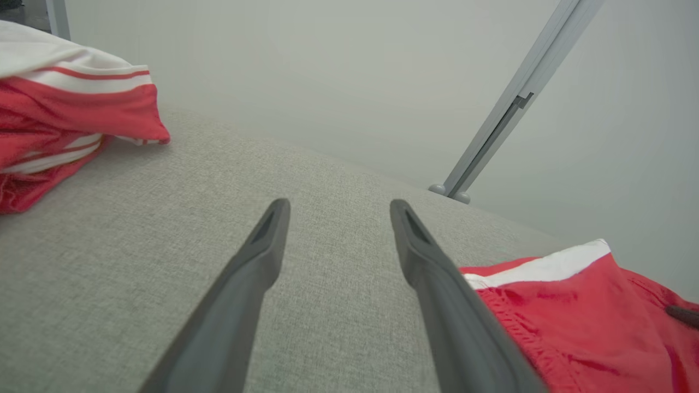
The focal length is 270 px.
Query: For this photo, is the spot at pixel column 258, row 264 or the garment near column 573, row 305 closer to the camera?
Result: The spot at pixel column 258, row 264.
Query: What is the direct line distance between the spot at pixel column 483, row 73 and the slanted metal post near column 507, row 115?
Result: 11.4 centimetres.
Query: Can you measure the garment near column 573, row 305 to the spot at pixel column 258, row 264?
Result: 29.8 centimetres.
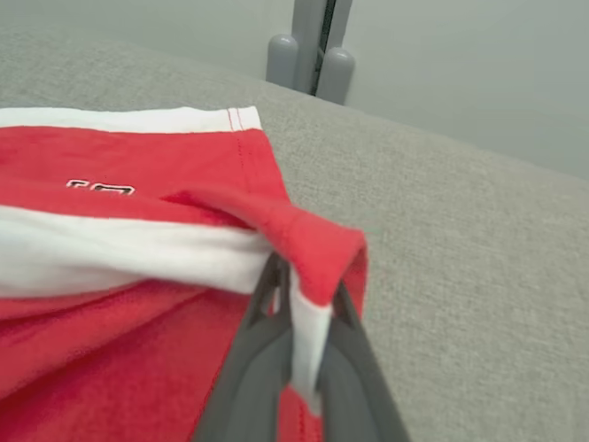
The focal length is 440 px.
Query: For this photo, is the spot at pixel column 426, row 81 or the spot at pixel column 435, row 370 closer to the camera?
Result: The spot at pixel column 435, row 370.
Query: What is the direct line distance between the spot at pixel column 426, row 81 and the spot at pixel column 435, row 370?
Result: 44.8 centimetres.
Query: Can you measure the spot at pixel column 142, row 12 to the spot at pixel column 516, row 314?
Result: 58.5 centimetres.
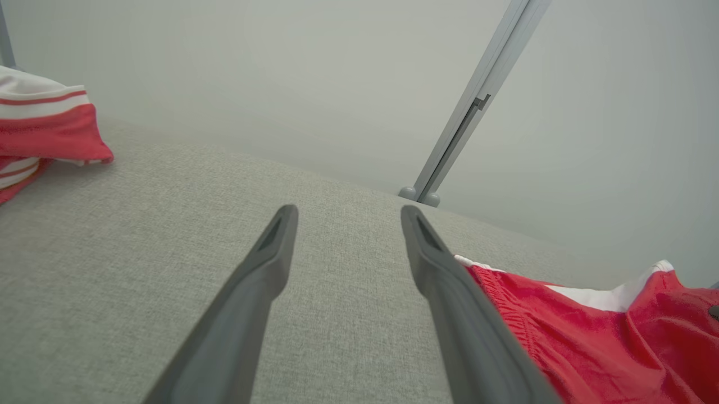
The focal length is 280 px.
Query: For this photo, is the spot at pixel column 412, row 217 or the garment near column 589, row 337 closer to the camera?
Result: The spot at pixel column 412, row 217.
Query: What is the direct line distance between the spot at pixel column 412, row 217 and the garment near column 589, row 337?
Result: 29.2 centimetres.
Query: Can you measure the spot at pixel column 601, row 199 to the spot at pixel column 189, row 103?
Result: 105.4 centimetres.
